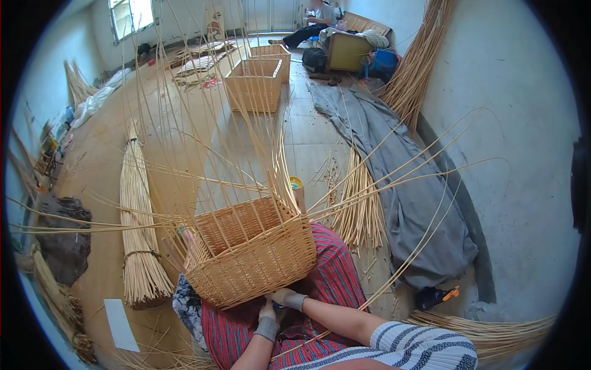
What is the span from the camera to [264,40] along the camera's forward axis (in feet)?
8.264

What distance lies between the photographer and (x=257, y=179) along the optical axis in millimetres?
1063

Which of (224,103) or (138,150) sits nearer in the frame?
(138,150)

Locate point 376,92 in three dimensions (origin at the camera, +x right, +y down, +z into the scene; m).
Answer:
(0.766, -0.882, 1.556)

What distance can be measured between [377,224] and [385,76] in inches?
62.34

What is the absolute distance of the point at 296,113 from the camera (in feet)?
4.737

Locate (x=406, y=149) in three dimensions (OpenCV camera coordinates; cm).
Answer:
(79.1, -25.5, 118.8)

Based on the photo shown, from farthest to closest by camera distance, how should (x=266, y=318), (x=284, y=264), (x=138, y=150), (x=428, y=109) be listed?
1. (x=428, y=109)
2. (x=138, y=150)
3. (x=284, y=264)
4. (x=266, y=318)

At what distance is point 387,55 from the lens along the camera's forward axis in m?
1.348

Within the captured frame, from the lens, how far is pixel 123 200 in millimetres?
789

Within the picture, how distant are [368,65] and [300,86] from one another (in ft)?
2.433

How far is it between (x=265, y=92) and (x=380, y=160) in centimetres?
92.3

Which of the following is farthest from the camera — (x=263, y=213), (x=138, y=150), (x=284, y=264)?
(x=138, y=150)

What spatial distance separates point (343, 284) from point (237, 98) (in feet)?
4.893

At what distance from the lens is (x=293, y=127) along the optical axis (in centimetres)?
136.3

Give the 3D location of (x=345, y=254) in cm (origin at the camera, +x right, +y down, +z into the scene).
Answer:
(15.2, 21.5, 54.5)

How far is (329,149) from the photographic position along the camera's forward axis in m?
1.252

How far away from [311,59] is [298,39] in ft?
3.370

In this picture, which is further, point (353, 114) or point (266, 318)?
point (353, 114)

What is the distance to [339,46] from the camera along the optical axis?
5.181 ft

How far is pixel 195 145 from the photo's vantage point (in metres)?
1.223

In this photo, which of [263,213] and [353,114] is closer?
[263,213]

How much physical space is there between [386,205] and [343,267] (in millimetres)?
647
